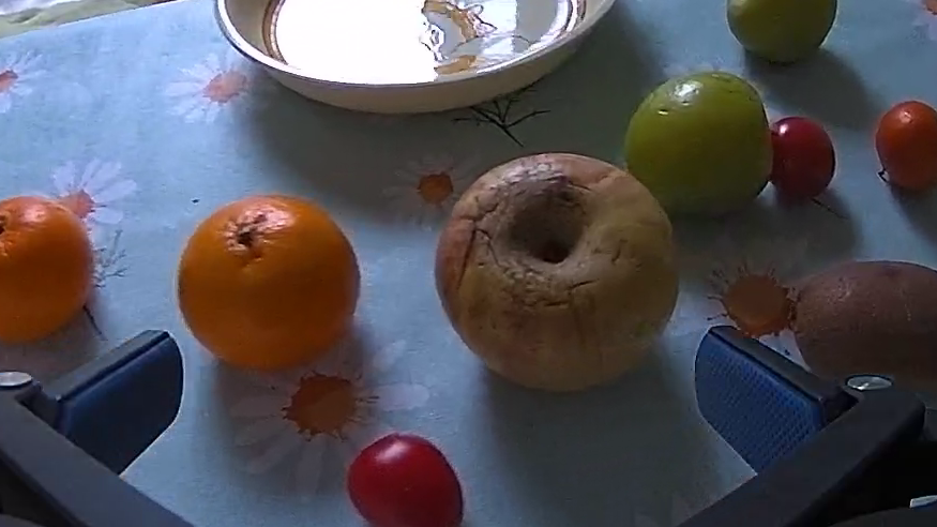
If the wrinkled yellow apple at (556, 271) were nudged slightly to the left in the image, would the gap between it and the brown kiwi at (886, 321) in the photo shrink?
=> No.
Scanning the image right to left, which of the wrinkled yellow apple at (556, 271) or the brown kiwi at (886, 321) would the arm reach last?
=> The wrinkled yellow apple.
